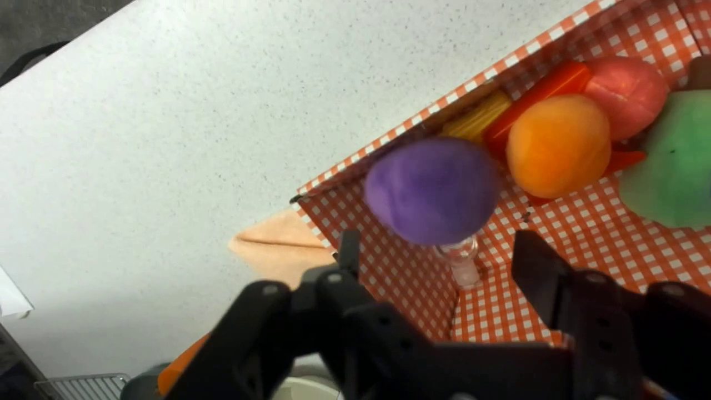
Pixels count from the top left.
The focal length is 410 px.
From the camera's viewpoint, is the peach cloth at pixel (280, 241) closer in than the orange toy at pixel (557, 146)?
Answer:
No.
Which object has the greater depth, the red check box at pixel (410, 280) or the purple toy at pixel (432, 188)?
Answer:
red check box
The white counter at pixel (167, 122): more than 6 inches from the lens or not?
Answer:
Yes.
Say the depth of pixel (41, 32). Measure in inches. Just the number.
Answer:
50.7
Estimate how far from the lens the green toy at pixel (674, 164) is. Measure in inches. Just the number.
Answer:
9.0
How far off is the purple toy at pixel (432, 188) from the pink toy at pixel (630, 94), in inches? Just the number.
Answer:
4.6
